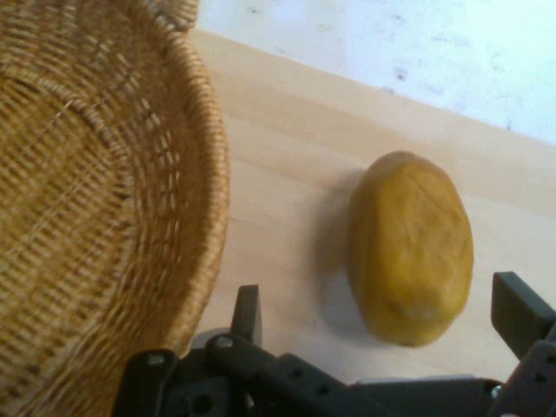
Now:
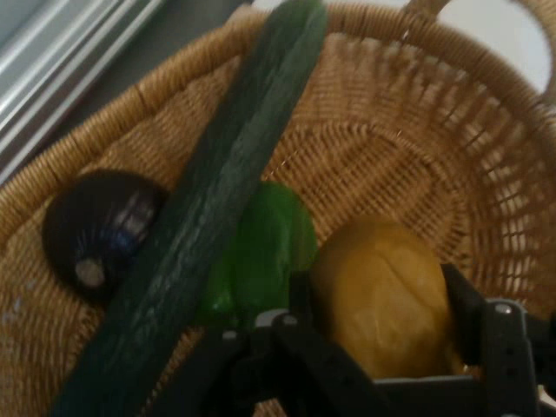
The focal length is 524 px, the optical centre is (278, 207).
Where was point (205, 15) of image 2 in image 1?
out of view
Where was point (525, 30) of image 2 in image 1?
out of view
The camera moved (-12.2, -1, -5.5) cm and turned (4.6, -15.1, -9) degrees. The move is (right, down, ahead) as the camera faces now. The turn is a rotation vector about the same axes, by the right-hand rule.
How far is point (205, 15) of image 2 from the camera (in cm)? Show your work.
Match in image 1: out of view, so can't triangulate
Depth by eye ≈ 37.4 cm
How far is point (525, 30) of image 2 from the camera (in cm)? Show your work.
Match in image 1: out of view, so can't triangulate
Depth by eye ≈ 39.3 cm
